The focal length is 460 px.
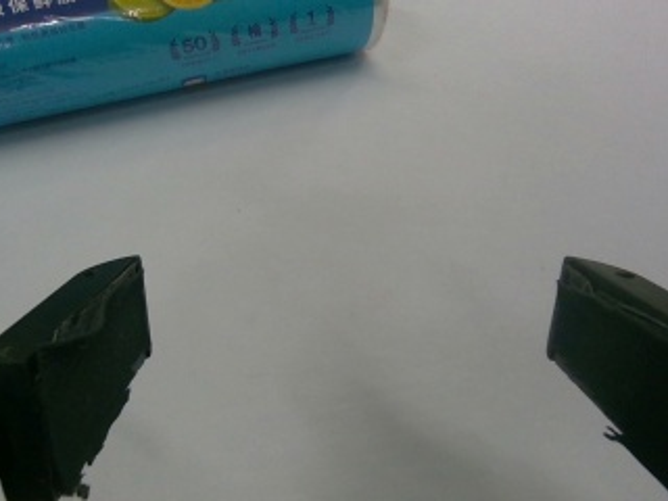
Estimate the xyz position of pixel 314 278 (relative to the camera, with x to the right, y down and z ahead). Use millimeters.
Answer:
(-7, 10, 162)

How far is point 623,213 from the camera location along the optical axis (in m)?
0.189

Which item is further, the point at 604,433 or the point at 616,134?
the point at 616,134

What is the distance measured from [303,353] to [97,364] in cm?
8.2

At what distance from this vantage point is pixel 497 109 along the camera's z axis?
0.223 m

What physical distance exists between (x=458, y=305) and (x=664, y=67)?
20.1 cm

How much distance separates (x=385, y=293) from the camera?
0.161 metres

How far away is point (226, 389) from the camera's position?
0.454 feet

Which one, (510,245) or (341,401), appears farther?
(510,245)

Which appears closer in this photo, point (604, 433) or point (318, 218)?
point (604, 433)

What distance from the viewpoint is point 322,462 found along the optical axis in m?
0.128

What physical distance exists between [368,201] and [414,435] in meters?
0.090

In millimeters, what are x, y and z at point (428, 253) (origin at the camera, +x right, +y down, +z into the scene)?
(35, 1, 172)

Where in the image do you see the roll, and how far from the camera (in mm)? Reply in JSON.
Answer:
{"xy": [126, 53], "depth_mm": 184}

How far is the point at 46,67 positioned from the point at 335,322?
0.506 ft

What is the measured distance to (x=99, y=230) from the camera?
0.169m

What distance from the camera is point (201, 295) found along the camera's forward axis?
0.512 feet

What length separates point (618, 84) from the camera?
24.2cm
